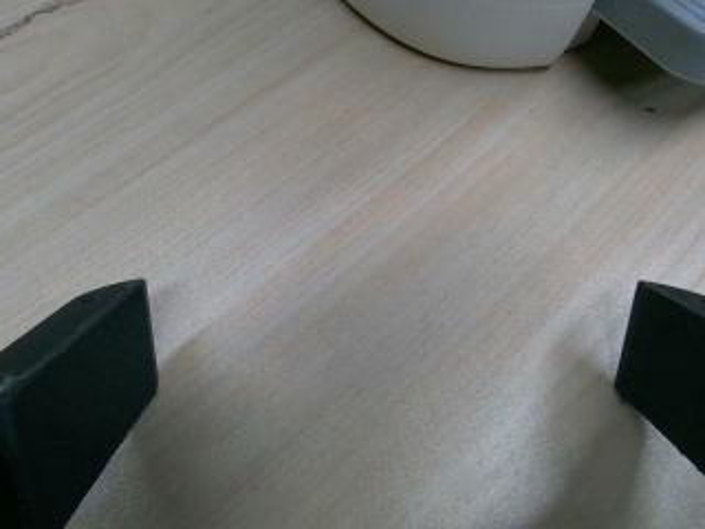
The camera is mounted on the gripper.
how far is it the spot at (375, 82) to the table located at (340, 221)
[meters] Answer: 0.047 m or so.
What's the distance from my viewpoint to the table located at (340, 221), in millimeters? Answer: Roughly 115 mm from the viewpoint.
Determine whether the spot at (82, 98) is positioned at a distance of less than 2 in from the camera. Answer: no
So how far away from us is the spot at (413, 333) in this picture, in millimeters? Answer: About 103 mm from the camera.
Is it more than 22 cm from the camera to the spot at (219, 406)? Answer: no
